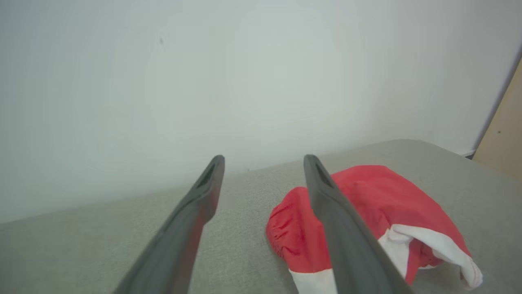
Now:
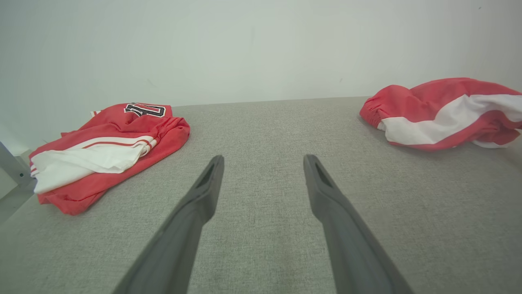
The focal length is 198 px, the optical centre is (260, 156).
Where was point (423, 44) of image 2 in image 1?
[328, 101]
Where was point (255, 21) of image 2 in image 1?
[130, 83]
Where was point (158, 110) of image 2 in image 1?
out of view
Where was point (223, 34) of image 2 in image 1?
[84, 100]
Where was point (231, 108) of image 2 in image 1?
[82, 225]
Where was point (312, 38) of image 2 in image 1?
[211, 101]
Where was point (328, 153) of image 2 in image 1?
out of view
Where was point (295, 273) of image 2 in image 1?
out of view
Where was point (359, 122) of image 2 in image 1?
[262, 244]
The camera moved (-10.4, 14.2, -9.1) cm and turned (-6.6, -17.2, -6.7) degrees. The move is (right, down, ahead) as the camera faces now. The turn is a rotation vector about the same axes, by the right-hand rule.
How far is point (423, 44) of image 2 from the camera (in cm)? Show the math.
Same point in image 1: (328, 101)
Lens distortion: too large to triangulate
Estimated depth ≈ 55.5 cm
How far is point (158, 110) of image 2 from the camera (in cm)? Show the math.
Same point in image 1: out of view, so can't triangulate
Estimated depth ≈ 34.2 cm
